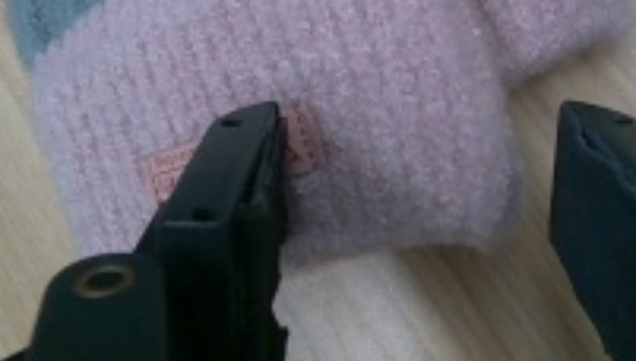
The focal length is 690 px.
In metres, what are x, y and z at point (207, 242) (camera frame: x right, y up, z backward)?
(-0.011, -0.006, -0.069)

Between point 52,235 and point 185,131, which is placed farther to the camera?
point 52,235

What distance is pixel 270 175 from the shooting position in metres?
0.084

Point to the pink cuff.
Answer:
(355, 26)

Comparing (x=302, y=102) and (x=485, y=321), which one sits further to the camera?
(x=485, y=321)

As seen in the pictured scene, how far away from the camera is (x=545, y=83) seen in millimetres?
121

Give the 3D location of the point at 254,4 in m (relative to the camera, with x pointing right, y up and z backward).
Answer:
(-0.010, 0.029, -0.110)

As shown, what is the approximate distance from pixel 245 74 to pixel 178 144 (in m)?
0.015

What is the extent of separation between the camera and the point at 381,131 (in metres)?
0.107

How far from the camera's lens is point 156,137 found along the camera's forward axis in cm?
10.6

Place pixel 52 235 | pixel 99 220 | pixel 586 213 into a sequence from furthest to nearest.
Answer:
1. pixel 52 235
2. pixel 99 220
3. pixel 586 213

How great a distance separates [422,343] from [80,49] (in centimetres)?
8.2

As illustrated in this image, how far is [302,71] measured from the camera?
0.106 meters

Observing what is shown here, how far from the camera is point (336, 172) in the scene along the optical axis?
102 mm

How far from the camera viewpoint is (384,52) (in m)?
0.105

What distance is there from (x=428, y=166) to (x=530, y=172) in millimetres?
26

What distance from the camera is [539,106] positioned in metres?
0.121

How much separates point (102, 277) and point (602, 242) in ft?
0.182
